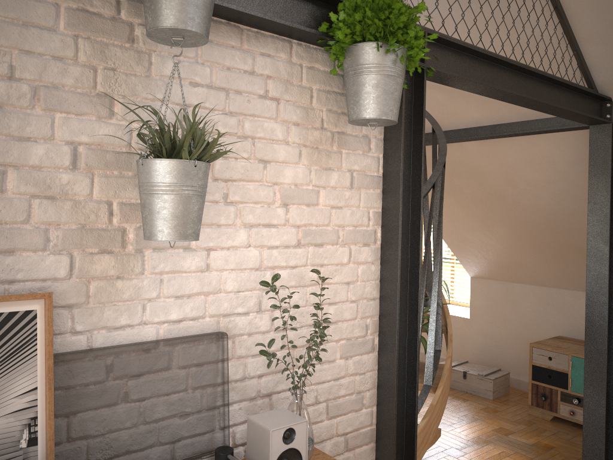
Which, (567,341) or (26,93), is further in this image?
(567,341)

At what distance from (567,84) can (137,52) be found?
238 cm

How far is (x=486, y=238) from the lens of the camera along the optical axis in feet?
17.0

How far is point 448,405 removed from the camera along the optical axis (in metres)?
4.92

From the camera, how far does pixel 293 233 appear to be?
1.84 metres

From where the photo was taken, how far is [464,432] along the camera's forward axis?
14.2 feet

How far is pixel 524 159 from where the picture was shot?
405 cm

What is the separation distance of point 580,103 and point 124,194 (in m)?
2.72

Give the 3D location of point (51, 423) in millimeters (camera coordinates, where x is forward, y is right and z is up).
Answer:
(1260, -607, -514)

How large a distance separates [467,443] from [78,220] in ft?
12.3

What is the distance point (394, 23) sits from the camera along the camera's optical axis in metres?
1.70

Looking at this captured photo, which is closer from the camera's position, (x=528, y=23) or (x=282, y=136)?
(x=282, y=136)

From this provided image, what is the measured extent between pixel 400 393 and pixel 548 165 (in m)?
2.55

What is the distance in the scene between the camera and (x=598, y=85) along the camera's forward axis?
3.22 m

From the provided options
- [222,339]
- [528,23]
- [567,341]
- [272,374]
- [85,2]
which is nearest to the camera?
[85,2]

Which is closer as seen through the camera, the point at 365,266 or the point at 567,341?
the point at 365,266

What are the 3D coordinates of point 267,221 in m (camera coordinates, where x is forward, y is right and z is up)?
(1.77, -0.13, -0.05)

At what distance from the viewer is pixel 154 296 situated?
1529mm

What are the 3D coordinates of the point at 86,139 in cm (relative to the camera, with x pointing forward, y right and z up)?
(141, -58, 18)

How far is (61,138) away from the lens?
137 cm

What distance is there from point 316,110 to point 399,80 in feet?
1.03

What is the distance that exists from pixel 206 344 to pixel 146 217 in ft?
1.66

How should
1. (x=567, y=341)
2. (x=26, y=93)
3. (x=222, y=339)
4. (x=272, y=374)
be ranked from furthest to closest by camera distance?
(x=567, y=341)
(x=272, y=374)
(x=222, y=339)
(x=26, y=93)
